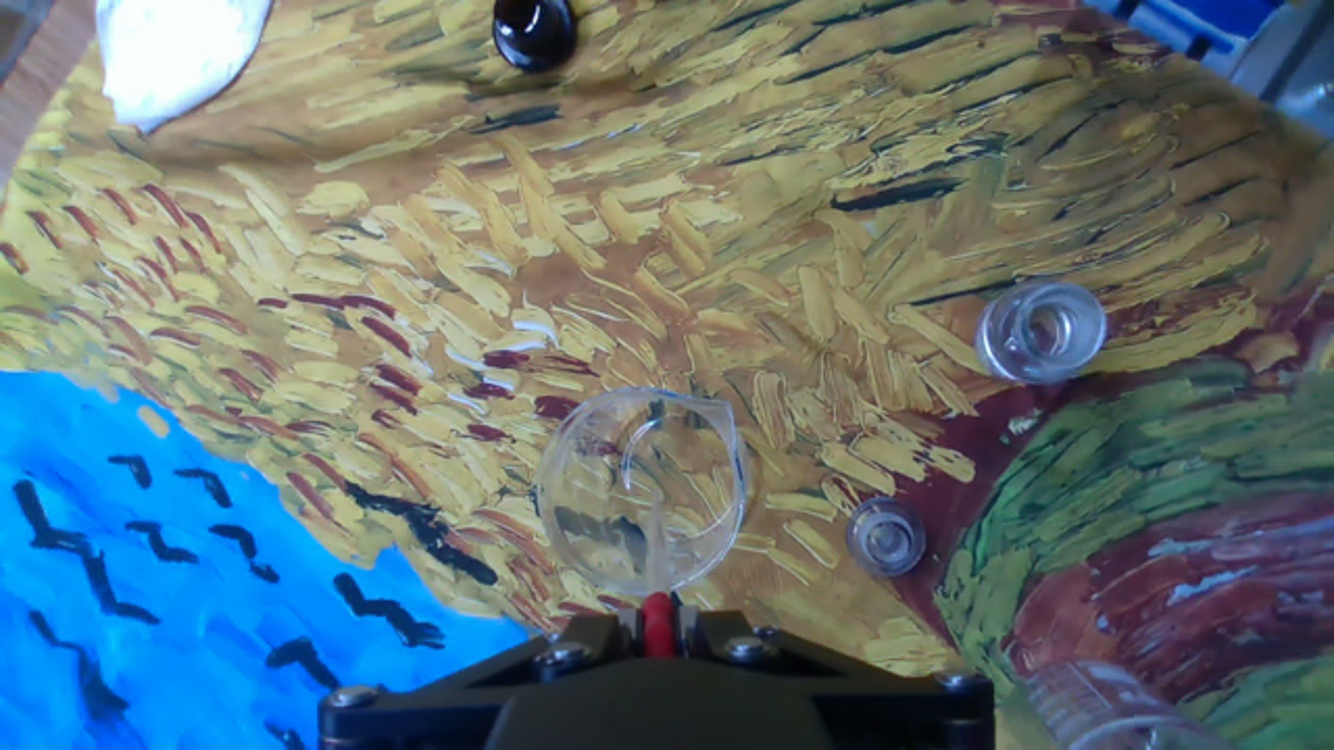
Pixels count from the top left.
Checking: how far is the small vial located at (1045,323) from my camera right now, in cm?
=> 39.8 centimeters.
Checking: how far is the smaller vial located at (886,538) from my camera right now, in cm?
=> 46.6 centimeters.
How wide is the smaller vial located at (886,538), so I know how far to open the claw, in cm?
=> 3.8 centimeters.
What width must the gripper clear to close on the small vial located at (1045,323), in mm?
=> 59 millimeters.
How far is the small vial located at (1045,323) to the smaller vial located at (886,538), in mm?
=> 134 millimeters.
